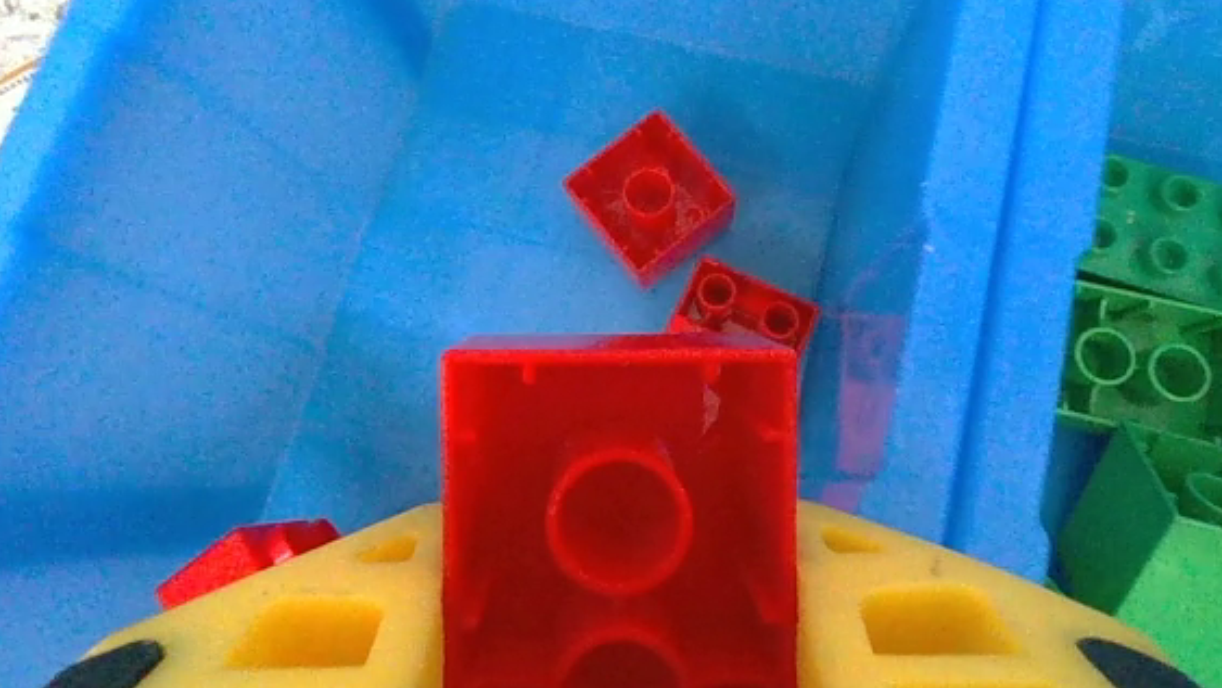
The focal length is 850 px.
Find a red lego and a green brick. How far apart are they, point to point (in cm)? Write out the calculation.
Red lego: at (621, 576), depth ≈ 6.9 cm
Green brick: at (1181, 237), depth ≈ 20.0 cm
Gap across the image ≈ 13.8 cm
Depth gap = 20.0 − 6.9 = 13.1 cm
Total distance = √(gap across the image² + depth gap²) = √(13.8² + 13.1²) = 19.0 cm
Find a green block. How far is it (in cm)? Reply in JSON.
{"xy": [1181, 532], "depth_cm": 15.8}
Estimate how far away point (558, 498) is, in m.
0.069
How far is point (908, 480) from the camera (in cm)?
10.7
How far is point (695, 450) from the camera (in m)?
0.074
